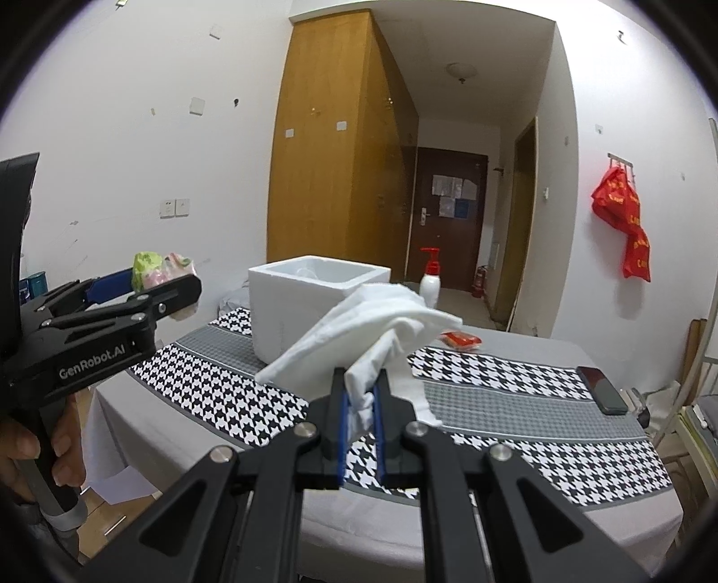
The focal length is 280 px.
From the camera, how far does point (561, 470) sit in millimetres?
233

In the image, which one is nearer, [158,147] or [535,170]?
[158,147]

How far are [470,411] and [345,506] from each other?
0.235 metres

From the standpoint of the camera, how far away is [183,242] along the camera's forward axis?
112.4cm

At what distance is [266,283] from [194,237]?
3.602ft

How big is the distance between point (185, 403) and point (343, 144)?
1573 millimetres

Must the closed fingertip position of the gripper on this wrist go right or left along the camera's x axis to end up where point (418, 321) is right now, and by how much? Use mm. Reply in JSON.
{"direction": "right", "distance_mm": 26}

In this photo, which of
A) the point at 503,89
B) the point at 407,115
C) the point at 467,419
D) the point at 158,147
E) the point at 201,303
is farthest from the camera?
the point at 407,115

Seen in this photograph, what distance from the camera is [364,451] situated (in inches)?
11.49

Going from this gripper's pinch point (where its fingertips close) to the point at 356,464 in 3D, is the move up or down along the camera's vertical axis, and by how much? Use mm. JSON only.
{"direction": "down", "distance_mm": 142}

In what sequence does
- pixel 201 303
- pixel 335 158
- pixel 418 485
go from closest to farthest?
pixel 418 485
pixel 201 303
pixel 335 158

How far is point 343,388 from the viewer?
0.328 ft

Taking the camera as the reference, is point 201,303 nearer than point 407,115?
Yes

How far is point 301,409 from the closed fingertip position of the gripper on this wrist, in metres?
0.264

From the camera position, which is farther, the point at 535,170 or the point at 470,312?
the point at 470,312

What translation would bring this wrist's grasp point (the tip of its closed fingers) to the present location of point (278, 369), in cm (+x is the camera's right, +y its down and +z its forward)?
(-3.9, -0.7, -0.7)

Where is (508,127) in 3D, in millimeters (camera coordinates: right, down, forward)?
(1852, -2210, 2513)

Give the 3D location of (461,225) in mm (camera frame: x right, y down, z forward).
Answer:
(1472, -1156, 3668)

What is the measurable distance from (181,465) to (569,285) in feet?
5.431

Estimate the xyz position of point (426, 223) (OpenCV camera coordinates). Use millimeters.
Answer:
(987, -1198, 3824)

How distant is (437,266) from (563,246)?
1235 mm

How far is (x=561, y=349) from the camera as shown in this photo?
562 mm

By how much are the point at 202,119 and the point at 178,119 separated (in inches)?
6.00

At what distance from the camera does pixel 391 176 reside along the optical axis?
2368 mm

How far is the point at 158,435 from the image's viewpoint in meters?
0.251

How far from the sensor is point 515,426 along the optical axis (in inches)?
12.89

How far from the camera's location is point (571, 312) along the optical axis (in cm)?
119.1
